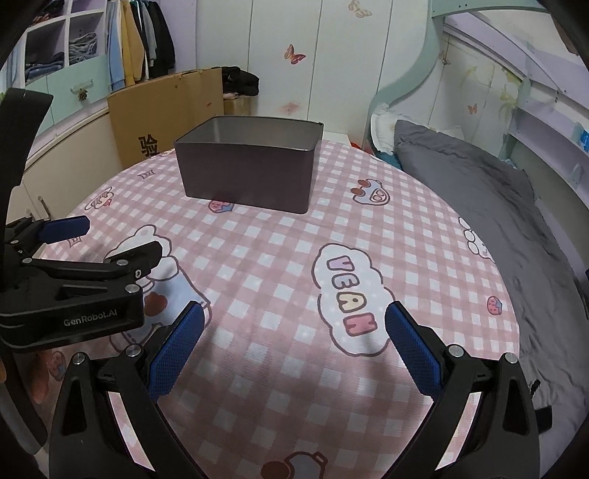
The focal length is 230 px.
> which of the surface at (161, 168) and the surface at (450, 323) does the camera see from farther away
the surface at (161, 168)
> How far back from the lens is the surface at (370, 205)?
24.3 centimeters
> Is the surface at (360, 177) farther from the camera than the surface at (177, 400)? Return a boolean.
true
